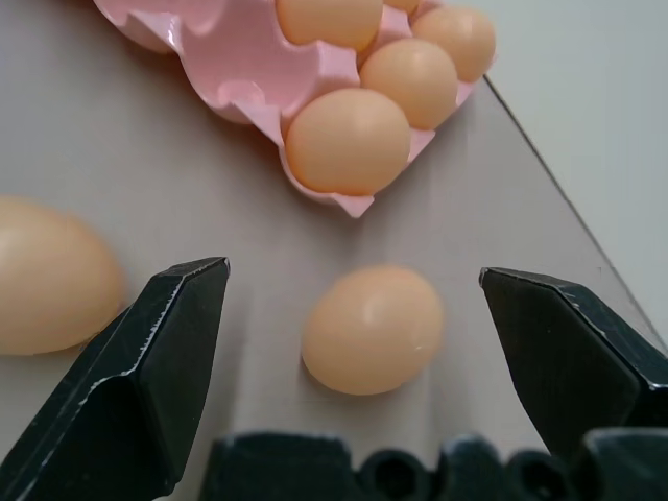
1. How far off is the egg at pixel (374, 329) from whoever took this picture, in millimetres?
112 millimetres
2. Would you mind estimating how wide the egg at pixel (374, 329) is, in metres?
0.036 metres
